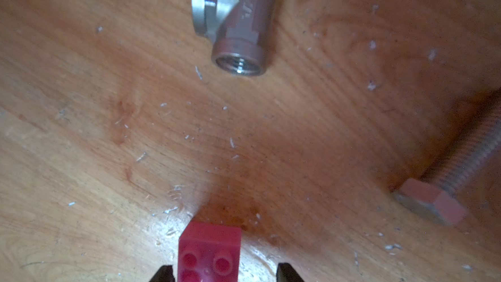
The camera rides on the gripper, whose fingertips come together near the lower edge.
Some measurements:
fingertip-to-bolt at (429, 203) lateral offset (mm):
88 right
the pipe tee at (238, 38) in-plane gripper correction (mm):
5 right, then 97 up
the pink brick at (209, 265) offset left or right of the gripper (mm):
8 left
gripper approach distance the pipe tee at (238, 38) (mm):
31
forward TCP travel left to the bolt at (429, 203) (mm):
5
